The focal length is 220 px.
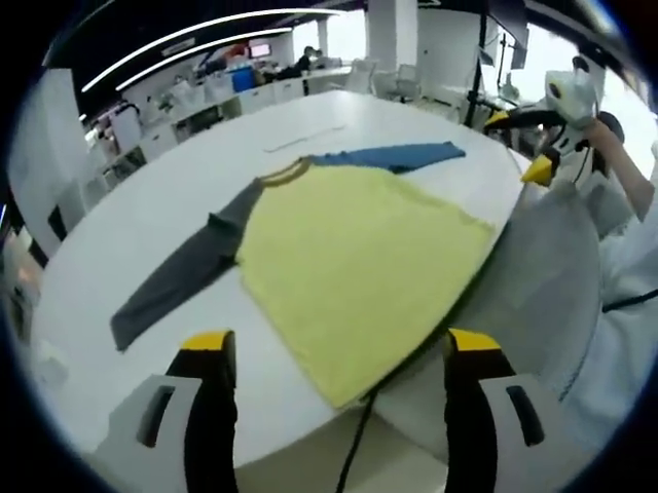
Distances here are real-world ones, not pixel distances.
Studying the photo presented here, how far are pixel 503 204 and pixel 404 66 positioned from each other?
3.895 m

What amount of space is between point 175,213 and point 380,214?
46.2cm

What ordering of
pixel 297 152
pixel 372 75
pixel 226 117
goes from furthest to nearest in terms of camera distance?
pixel 226 117, pixel 372 75, pixel 297 152

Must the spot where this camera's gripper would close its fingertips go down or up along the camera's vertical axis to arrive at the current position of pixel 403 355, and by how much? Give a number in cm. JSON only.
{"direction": "down", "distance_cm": 7.6}

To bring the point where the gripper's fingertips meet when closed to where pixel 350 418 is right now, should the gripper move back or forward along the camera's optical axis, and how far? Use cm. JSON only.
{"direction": "forward", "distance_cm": 4.4}

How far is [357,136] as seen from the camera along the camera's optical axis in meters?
0.597

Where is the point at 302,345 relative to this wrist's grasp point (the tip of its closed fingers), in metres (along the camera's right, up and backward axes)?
(-0.037, -0.067, -0.100)

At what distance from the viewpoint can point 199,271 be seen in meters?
0.296

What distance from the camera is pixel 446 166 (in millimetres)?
471

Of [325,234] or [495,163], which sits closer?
[325,234]

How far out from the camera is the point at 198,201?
1.405ft

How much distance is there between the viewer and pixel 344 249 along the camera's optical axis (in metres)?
0.315

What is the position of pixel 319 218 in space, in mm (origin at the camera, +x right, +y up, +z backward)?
(-31, 38, -361)

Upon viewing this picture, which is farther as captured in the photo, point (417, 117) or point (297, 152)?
point (417, 117)

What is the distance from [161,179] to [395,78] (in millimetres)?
3850

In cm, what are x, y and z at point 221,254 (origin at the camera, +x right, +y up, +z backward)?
(-18.6, -2.1, -31.5)

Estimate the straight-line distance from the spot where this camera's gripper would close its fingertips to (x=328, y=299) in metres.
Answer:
0.140

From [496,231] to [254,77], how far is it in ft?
8.673

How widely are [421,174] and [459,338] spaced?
429mm

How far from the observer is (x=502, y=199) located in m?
0.385

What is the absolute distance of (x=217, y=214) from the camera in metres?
0.384

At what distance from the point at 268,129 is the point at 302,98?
21.88 inches

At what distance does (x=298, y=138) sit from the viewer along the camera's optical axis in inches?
24.14

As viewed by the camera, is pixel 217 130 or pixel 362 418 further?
pixel 217 130

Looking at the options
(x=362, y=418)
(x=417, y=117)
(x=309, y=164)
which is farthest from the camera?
(x=417, y=117)

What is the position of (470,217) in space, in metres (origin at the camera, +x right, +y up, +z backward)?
(0.244, 0.044, -0.346)

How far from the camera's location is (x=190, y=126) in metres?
2.296
